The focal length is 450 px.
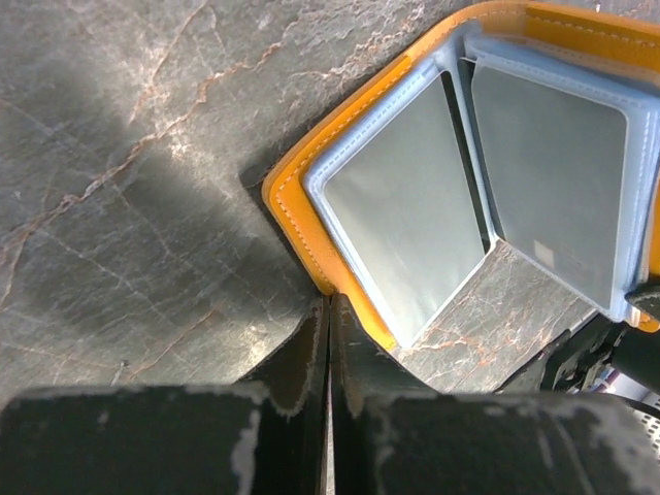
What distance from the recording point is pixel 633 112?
0.316 ft

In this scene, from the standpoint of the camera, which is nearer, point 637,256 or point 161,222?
point 161,222

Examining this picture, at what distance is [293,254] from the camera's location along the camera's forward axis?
13.5 centimetres

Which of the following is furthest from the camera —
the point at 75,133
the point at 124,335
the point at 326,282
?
the point at 326,282

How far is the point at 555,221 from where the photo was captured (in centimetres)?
14.4

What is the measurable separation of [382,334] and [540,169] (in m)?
0.081

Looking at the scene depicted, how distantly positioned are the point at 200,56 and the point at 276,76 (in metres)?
0.019

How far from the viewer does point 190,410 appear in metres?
0.033

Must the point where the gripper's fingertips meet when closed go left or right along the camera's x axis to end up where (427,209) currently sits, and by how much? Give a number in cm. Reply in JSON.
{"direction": "right", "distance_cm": 3.4}

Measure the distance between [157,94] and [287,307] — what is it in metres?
0.075

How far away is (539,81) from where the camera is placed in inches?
4.45

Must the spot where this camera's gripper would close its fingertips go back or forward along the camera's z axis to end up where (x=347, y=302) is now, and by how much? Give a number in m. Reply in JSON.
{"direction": "back", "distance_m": 0.018}

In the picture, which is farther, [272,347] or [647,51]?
[272,347]

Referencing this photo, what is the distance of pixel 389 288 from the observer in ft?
0.516

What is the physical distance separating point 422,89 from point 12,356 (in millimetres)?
124

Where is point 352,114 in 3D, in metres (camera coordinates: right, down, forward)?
(0.006, -0.036, 0.120)

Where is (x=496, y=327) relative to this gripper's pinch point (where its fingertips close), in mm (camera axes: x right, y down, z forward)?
(93, 25, 96)

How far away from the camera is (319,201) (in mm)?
123

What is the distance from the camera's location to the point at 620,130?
4.03 inches

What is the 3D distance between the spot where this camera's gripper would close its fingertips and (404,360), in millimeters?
70

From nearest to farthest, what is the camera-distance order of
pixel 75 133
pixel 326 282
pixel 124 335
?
1. pixel 75 133
2. pixel 124 335
3. pixel 326 282

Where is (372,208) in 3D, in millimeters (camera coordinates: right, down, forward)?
(13, -12, 136)

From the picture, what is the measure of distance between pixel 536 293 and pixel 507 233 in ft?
0.338

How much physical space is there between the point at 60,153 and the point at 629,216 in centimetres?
13.7

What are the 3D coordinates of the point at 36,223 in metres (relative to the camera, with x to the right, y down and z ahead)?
(-0.060, -0.005, 0.090)

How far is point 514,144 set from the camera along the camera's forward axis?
136 millimetres
